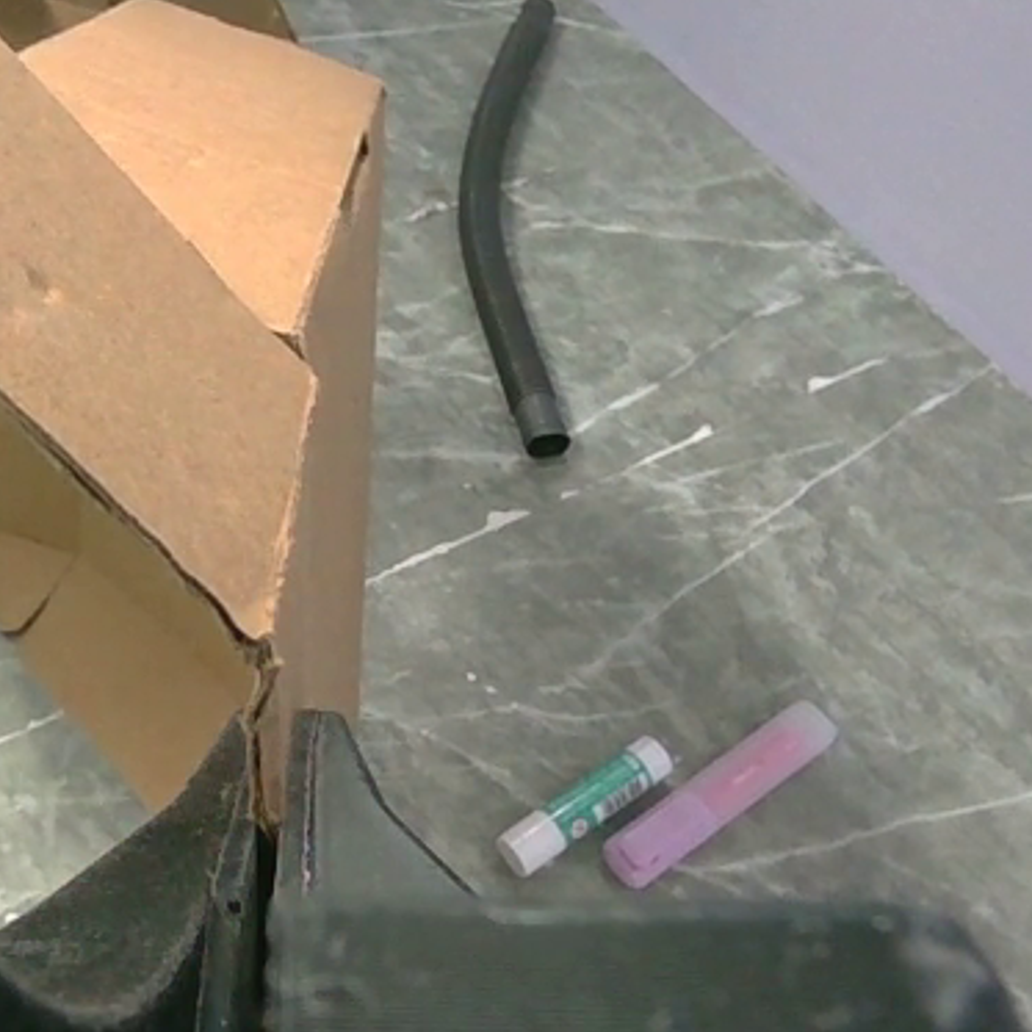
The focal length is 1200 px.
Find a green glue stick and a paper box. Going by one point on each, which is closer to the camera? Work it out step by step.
Green glue stick: at (535, 842), depth ~ 49.4 cm
Paper box: at (78, 208), depth ~ 11.1 cm
Compare the depths: 11.1 < 49.4
Answer: paper box
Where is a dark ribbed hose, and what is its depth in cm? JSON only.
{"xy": [527, 380], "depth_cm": 62.9}
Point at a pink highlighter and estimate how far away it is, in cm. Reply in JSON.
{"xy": [795, 734], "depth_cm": 51.9}
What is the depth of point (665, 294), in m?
0.684
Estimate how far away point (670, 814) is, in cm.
49.8
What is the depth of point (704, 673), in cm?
55.0
